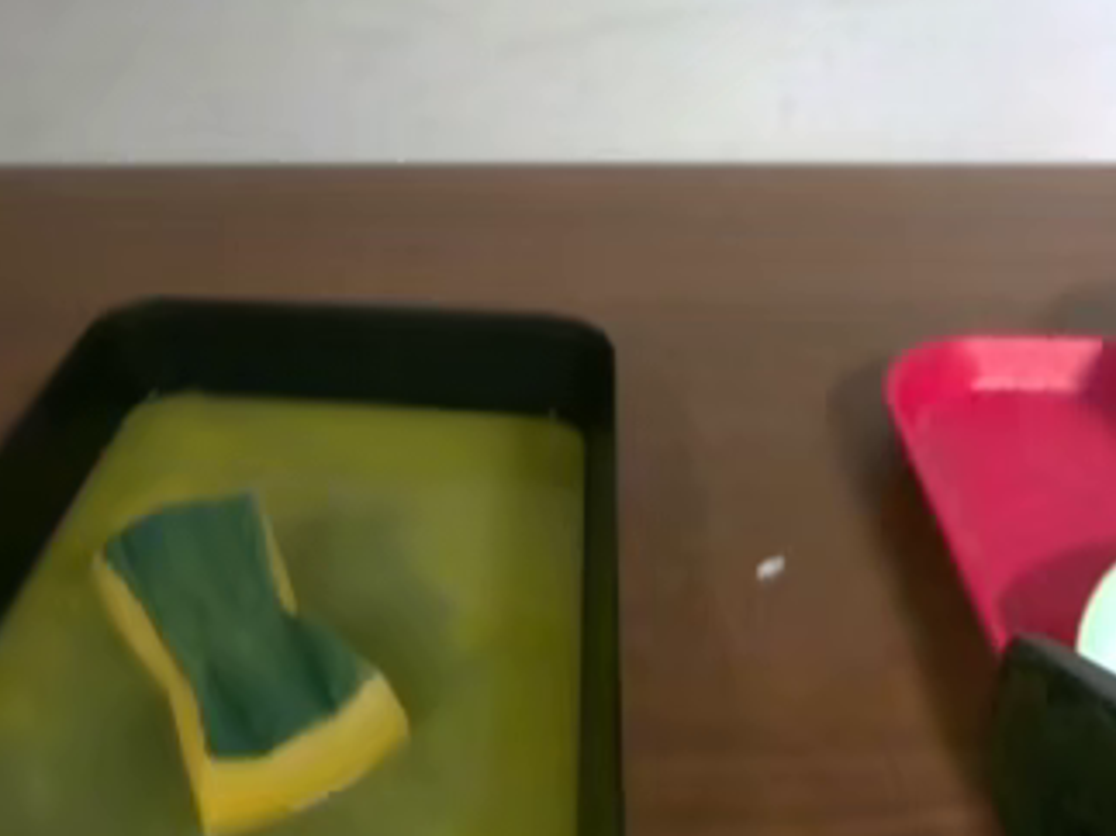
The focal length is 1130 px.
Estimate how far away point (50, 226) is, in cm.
56.9
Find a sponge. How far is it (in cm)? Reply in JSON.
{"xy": [288, 716], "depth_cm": 26.7}
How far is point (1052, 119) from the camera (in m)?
0.60
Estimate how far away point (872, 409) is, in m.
0.42
